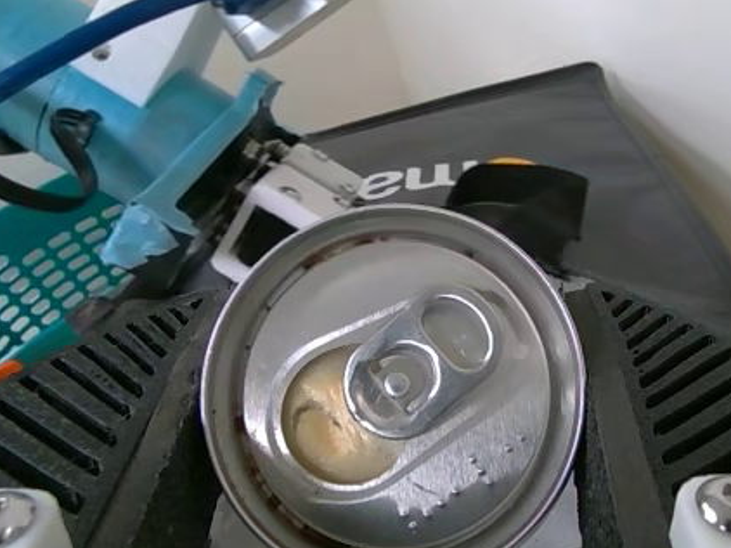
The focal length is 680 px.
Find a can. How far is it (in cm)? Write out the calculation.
Location: (392, 375)
Edge pixels: (222, 312), (563, 482)
Size in pixels = √((563 − 222)² + (482 − 312)²) = 381 px
Physical size ≈ 5.4 cm
Distance = focal length × physical size ÷ size in pixels = 680 × 5.4 ÷ 381 = 9.6 cm
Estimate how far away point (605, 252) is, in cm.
32.8
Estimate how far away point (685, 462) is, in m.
0.077
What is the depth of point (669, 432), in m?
0.085
